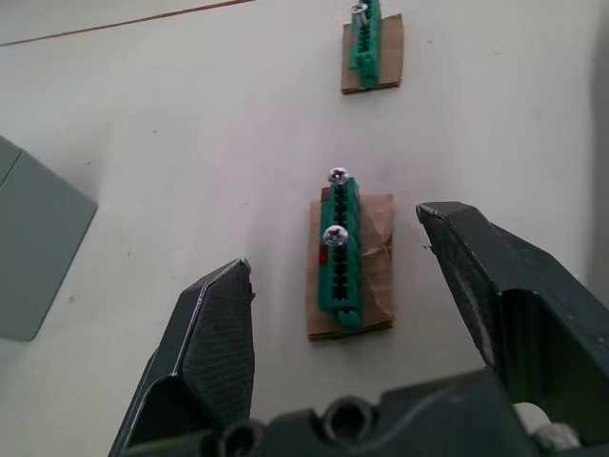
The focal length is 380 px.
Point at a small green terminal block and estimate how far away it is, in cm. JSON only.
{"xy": [339, 295], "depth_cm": 10.1}
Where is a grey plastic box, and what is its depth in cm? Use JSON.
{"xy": [45, 214], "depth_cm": 15.1}
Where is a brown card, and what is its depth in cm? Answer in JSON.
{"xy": [392, 47], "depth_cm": 15.6}
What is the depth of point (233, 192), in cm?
14.9
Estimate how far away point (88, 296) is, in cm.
15.0
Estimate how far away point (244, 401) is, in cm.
8.2
